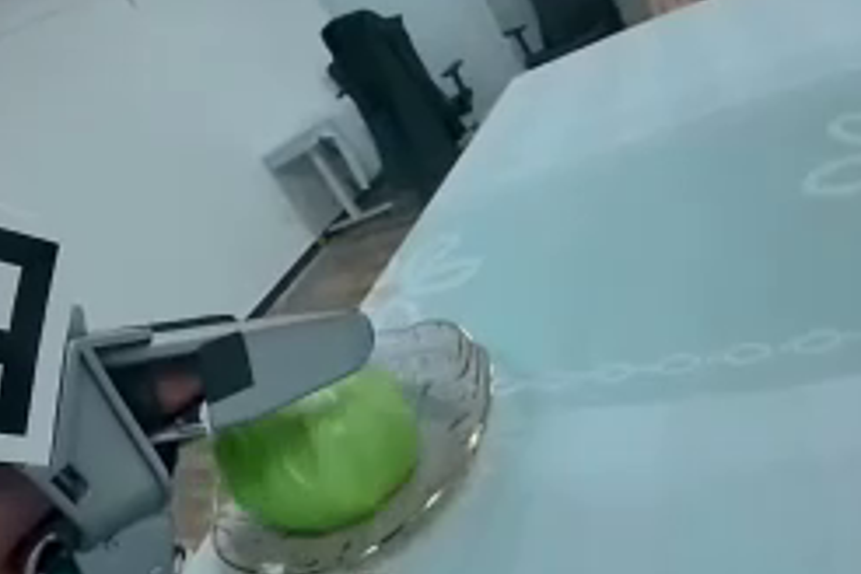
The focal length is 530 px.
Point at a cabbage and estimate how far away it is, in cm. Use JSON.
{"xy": [313, 449], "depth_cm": 20.4}
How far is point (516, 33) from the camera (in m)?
2.772
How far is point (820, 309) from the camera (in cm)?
16.8
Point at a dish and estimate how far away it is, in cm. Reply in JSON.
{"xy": [456, 372], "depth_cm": 25.3}
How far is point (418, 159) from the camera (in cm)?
272.4
